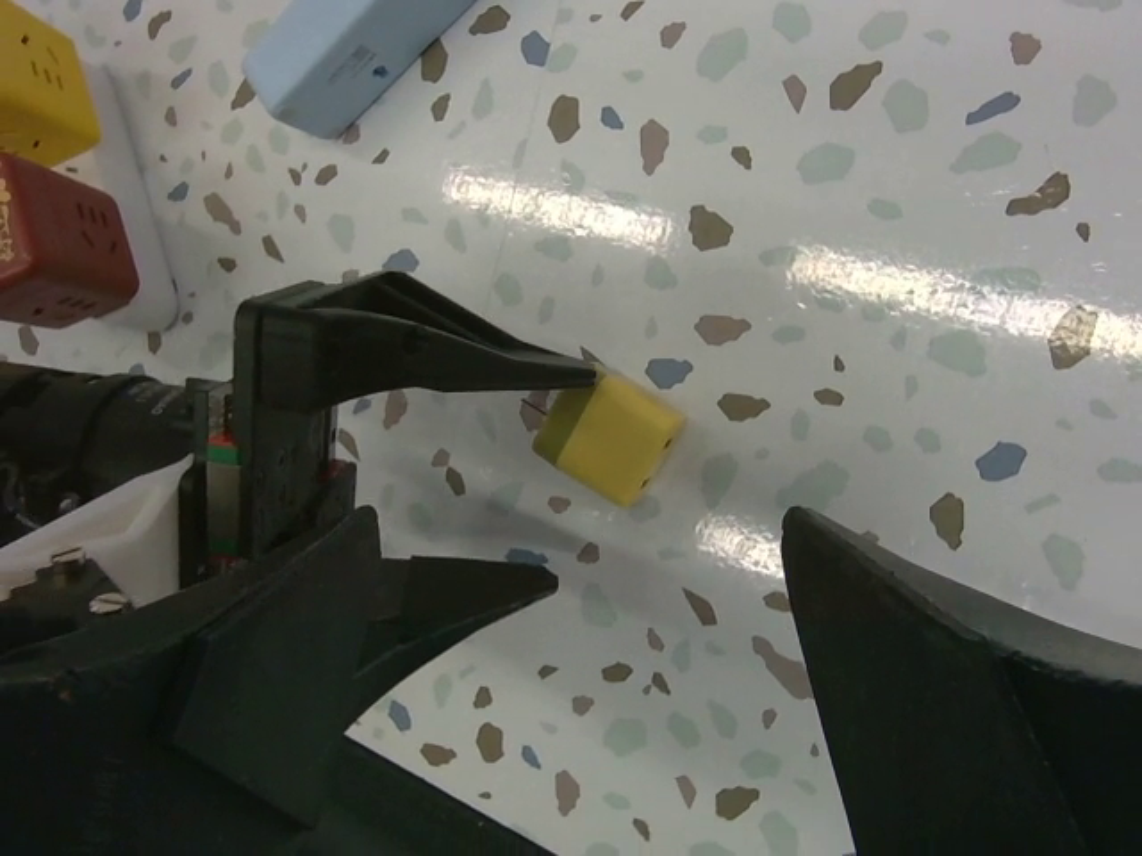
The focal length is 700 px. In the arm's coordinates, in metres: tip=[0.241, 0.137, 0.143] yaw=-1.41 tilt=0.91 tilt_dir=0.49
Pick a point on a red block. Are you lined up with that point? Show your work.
Red block: pixel (68, 271)
Spot straight below the gripper: (713, 473)
Gap right in the picture ≈ -0.268 m
Gap up in the picture ≈ 0.086 m
Picture right, in the arm's axes = (cos(yaw), sin(yaw)) = (cos(-1.41), sin(-1.41)) = (0.160, -0.987)
Picture up, in the arm's axes = (-sin(yaw), cos(yaw)) = (0.987, 0.160)
Move = gap right * picture right + gap up * picture up = -0.268 * (0.160, -0.987) + 0.086 * (0.987, 0.160) = (0.042, 0.278) m
Goal = tip + move = (0.241, 0.137) + (0.042, 0.278) = (0.283, 0.415) m
Length of the move = sqrt(0.042^2 + 0.278^2) = 0.281 m
Lined up (within 0.02 m)? 0.281 >= 0.02, so no
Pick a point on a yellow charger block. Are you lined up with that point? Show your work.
Yellow charger block: pixel (609, 436)
Spot straight below the gripper: (713, 473)
Gap right in the picture ≈ -0.034 m
Gap up in the picture ≈ 0.016 m
Picture right, in the arm's axes = (cos(yaw), sin(yaw)) = (cos(-1.41), sin(-1.41)) = (0.160, -0.987)
Picture up, in the arm's axes = (-sin(yaw), cos(yaw)) = (0.987, 0.160)
Move = gap right * picture right + gap up * picture up = -0.034 * (0.160, -0.987) + 0.016 * (0.987, 0.160) = (0.010, 0.036) m
Goal = tip + move = (0.241, 0.137) + (0.010, 0.036) = (0.251, 0.173) m
Length of the move = sqrt(0.010^2 + 0.036^2) = 0.037 m
Lined up (within 0.02 m)? 0.037 >= 0.02, so no
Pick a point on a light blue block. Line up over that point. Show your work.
Light blue block: pixel (331, 54)
Spot straight below the gripper: (713, 473)
Gap right in the picture ≈ -0.146 m
Gap up in the picture ≈ 0.169 m
Picture right, in the arm's axes = (cos(yaw), sin(yaw)) = (cos(-1.41), sin(-1.41)) = (0.160, -0.987)
Picture up, in the arm's axes = (-sin(yaw), cos(yaw)) = (0.987, 0.160)
Move = gap right * picture right + gap up * picture up = -0.146 * (0.160, -0.987) + 0.169 * (0.987, 0.160) = (0.143, 0.171) m
Goal = tip + move = (0.241, 0.137) + (0.143, 0.171) = (0.384, 0.308) m
Length of the move = sqrt(0.143^2 + 0.171^2) = 0.223 m
Lined up already (within 0.02 m)? 0.223 >= 0.02, so no
